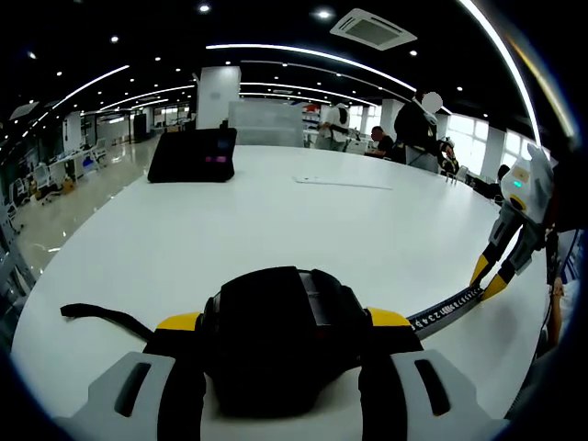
How far away does the tape measure @ (277, 335) sit from the point where this was shot?
about 0.065 meters
How far is the tablet @ (193, 153) located from the tape measure @ (277, 335)?
about 0.478 meters
What's the distance from my viewpoint to the tablet @ (193, 153)?
about 0.422 meters
